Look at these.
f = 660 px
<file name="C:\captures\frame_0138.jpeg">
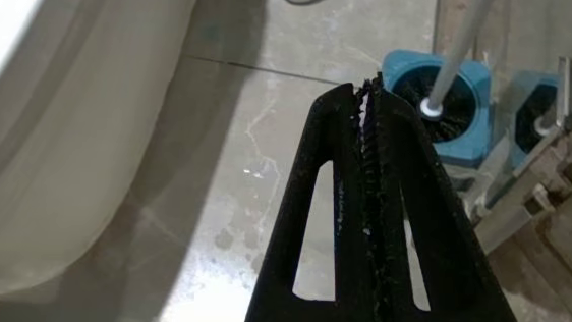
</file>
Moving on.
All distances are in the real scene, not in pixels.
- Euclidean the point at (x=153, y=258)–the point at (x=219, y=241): 7.2 cm
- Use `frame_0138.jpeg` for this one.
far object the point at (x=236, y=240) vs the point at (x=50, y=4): the point at (x=236, y=240)
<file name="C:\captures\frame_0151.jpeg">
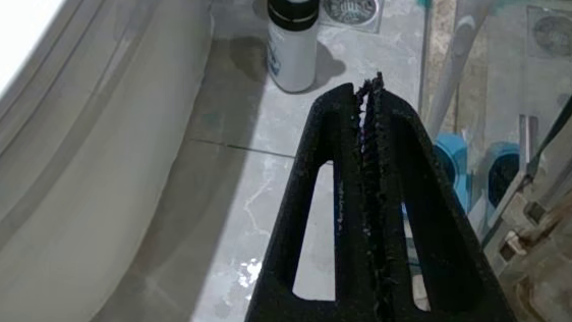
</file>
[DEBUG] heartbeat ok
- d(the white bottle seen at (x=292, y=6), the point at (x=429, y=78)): 22.7 cm
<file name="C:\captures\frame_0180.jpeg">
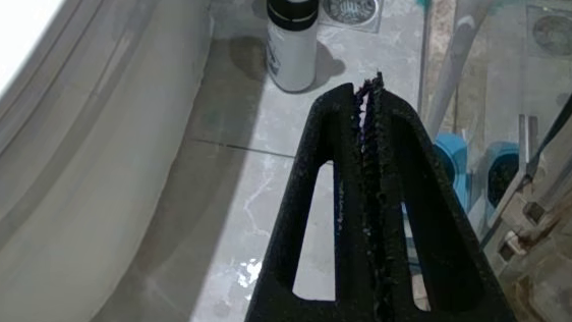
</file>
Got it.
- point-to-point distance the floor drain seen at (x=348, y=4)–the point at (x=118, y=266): 52.0 cm
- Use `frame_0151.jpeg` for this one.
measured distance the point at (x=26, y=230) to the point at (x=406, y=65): 59.3 cm
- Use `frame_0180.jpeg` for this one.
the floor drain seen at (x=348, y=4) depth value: 100.6 cm
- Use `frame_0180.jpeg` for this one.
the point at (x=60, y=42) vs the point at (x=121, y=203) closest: the point at (x=60, y=42)
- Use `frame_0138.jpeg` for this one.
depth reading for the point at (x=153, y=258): 71.7 cm
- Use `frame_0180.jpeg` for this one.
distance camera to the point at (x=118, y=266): 79.2 cm
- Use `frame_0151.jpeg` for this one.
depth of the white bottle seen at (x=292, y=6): 77.2 cm
